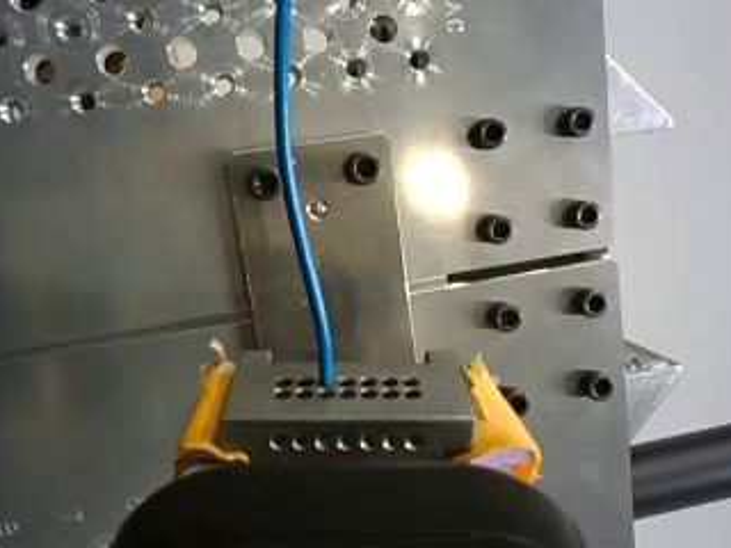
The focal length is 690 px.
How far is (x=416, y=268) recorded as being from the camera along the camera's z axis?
8.86 inches

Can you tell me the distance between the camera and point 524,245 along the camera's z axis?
231 mm

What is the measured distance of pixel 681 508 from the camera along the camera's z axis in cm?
29.7

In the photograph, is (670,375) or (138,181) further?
(670,375)

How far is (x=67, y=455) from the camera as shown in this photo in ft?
0.690

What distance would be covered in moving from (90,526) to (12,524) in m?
0.023

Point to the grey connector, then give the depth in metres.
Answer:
(348,405), 0.113 metres

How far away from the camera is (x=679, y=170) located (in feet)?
0.887

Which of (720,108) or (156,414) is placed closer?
(156,414)

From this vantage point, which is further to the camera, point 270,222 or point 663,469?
point 663,469

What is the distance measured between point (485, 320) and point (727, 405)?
5.68 inches

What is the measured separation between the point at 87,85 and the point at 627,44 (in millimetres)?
184

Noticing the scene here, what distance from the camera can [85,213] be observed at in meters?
0.201

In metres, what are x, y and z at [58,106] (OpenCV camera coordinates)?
(-0.088, -0.048, 0.196)

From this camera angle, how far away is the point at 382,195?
21.5 cm

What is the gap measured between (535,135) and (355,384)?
5.38 inches

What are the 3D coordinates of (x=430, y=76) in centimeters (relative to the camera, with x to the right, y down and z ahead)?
(2.0, -6.1, 21.7)

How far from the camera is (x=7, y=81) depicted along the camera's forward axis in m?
0.192
